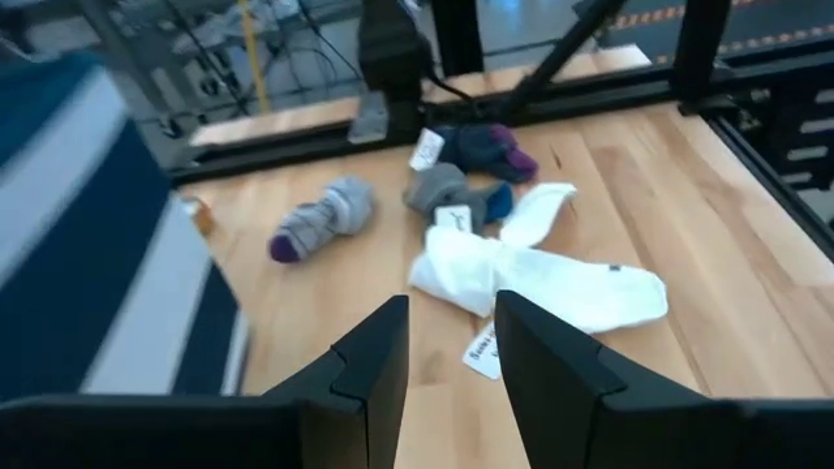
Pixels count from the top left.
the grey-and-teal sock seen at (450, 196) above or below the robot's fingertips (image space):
above
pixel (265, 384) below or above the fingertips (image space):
below
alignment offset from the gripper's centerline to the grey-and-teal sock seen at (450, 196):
right: 19 mm, down: 53 mm
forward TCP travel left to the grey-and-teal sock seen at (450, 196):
332 mm
